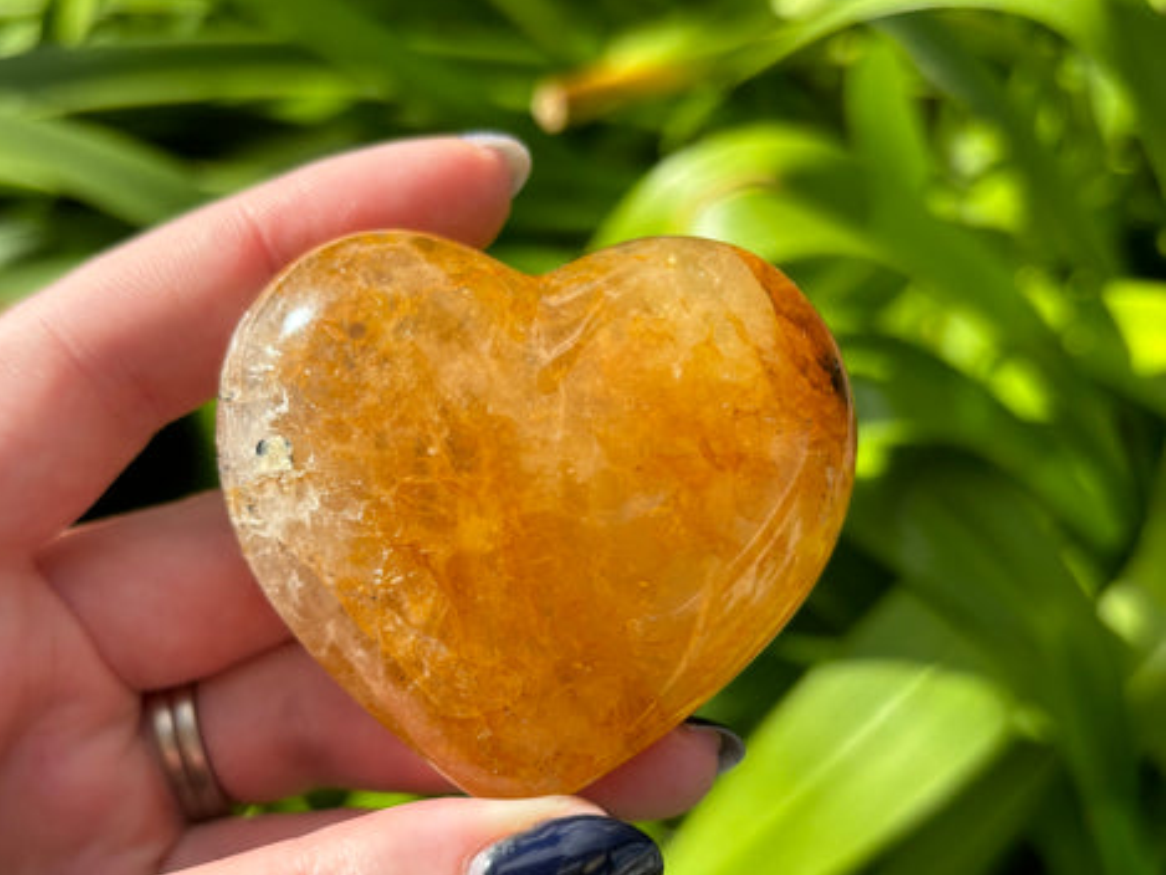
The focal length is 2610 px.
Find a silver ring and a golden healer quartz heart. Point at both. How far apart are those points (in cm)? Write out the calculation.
Silver ring: at (185, 754), depth ~ 29.5 cm
Golden healer quartz heart: at (533, 488), depth ~ 24.5 cm
Difference in the image plane ~ 4.8 cm
Depth difference = 29.5 - 24.5 = 5.0 cm
Total distance = sqrt(difference in the image plane**2 + depth difference**2) = sqrt(4.8**2 + 5.0**2) = 6.9 cm
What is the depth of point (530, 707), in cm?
24.8
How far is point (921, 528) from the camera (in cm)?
29.2
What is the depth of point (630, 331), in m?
0.246
